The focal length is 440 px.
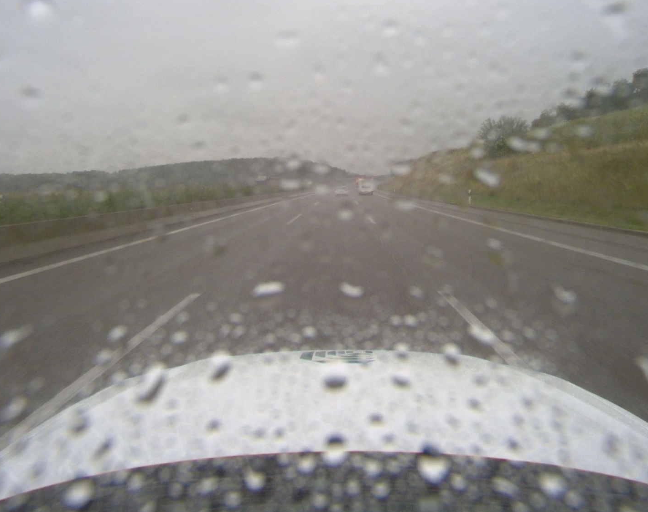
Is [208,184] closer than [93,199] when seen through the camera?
No

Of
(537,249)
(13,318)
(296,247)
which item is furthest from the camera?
(296,247)

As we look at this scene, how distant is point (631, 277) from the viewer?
22.8 feet

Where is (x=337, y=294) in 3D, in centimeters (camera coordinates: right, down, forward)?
(19, 50, 632)

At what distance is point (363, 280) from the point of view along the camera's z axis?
7.09 m

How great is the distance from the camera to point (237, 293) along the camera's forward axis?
256 inches

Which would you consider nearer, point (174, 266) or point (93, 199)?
point (174, 266)

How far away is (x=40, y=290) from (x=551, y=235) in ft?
39.8

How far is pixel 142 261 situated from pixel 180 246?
2.22 m

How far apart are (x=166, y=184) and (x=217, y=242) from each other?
35.4 feet

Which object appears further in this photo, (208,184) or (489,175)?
(489,175)

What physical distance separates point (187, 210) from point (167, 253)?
10648mm

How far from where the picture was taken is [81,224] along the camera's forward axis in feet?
40.5

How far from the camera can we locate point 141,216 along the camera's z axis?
15821 millimetres

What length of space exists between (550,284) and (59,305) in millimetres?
6852

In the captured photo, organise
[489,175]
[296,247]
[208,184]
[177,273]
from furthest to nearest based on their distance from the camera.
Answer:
[489,175] → [208,184] → [296,247] → [177,273]

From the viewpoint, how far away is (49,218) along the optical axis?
37.5 ft

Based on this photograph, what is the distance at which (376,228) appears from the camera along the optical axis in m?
16.0

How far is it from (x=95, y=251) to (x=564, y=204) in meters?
21.4

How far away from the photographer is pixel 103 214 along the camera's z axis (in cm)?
1342

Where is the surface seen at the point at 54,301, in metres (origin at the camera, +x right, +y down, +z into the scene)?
(-3.70, 0.58, 6.32)

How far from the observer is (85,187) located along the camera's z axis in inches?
540

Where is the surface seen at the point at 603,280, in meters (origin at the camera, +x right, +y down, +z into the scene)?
(4.27, 0.34, 6.83)
